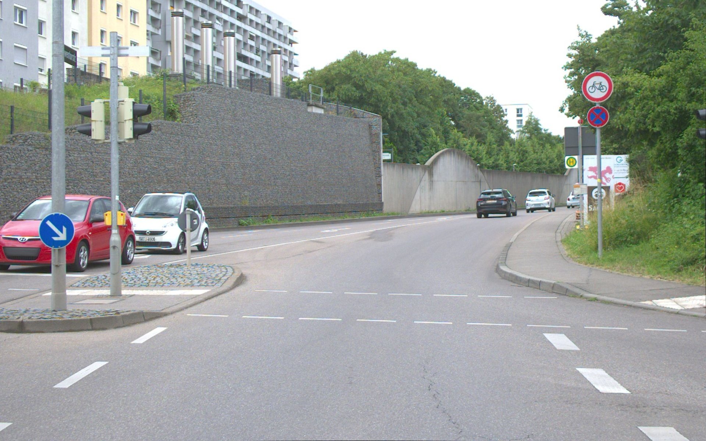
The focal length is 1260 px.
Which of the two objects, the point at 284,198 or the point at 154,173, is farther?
the point at 284,198

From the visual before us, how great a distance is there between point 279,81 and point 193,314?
5835cm

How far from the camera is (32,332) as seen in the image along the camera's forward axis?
1349 cm

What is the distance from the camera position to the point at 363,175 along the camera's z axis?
71858 millimetres

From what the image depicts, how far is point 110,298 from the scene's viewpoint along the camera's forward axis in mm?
17232

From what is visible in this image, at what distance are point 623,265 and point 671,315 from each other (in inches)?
250

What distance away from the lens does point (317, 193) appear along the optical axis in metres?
64.7

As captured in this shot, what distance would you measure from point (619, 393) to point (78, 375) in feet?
14.4

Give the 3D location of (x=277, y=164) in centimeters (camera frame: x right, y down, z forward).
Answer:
(-350, -244, 5998)

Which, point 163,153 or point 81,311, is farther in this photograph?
point 163,153

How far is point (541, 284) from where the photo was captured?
69.1ft

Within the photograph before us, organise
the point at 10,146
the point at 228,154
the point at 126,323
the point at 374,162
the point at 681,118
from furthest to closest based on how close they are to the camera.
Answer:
1. the point at 374,162
2. the point at 228,154
3. the point at 10,146
4. the point at 681,118
5. the point at 126,323

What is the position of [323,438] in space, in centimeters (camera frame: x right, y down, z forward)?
(-18, 140, 801)

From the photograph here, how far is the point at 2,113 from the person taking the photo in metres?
42.2

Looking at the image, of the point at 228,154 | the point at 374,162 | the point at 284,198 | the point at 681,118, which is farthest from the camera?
the point at 374,162

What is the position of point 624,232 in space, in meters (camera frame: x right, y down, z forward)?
(5.84, 0.35, 26.85)

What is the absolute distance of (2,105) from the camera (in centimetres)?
4278

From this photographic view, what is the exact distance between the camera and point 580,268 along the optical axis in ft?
74.3

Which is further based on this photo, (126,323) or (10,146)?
(10,146)

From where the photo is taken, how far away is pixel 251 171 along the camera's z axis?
56.9 metres

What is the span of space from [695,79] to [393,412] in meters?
17.6

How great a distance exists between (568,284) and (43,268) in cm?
992

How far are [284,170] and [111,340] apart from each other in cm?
4806
